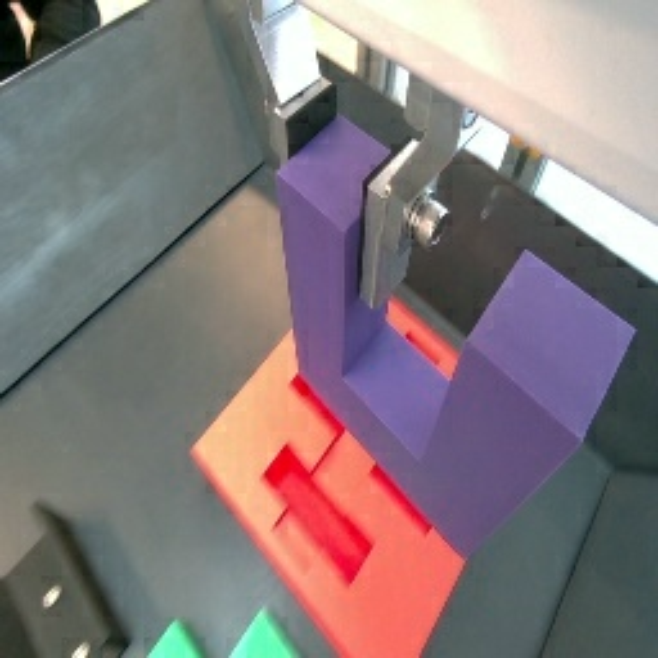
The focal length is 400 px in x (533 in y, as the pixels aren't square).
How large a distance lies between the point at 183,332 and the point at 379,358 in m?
0.37

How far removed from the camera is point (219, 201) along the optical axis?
0.58 m

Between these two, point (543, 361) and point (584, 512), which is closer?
point (543, 361)

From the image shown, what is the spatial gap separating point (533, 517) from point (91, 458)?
1.508ft

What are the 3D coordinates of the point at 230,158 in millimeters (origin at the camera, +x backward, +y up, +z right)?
(-587, 188, -134)

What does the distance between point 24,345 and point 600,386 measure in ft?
1.81

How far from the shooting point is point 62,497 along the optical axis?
40.8 cm

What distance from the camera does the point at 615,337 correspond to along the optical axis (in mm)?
97

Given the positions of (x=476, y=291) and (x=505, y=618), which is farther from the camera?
(x=476, y=291)

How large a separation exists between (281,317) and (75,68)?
1.101ft

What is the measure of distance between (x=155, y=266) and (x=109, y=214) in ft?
0.24

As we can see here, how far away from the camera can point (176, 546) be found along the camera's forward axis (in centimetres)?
38.8

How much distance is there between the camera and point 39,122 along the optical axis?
0.46 m

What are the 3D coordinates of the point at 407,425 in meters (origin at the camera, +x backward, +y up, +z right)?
(-0.159, -0.029, 0.034)

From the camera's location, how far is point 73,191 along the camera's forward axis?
483mm

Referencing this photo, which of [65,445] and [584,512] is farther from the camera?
[65,445]

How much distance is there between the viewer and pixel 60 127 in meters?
0.47

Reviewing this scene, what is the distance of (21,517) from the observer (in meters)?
0.40

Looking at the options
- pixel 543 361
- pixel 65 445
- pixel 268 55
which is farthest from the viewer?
pixel 65 445

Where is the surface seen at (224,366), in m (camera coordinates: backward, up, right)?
(-0.470, -0.033, -0.113)

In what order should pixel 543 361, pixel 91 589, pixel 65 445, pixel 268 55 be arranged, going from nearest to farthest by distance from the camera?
pixel 543 361, pixel 268 55, pixel 91 589, pixel 65 445

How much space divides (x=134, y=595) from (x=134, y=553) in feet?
0.09

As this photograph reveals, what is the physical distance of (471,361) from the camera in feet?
0.34
